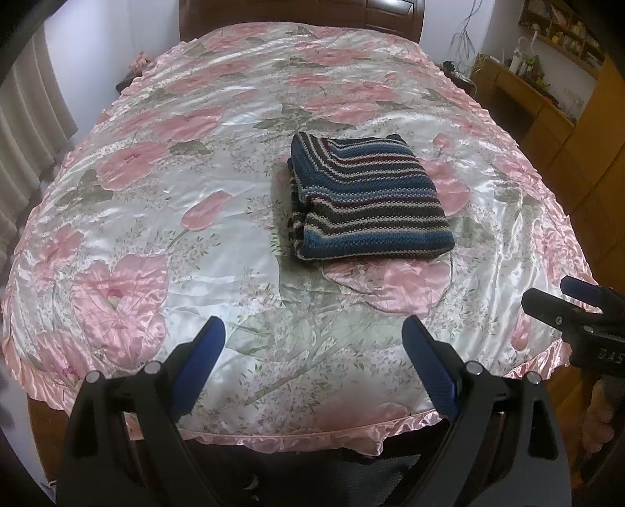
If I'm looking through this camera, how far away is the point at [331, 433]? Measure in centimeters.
24.9 centimeters
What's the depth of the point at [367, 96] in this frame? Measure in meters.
0.663 meters
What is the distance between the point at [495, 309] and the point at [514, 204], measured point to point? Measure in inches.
12.8 inches
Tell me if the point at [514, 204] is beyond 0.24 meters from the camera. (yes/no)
yes
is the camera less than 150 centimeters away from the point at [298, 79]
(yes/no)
yes
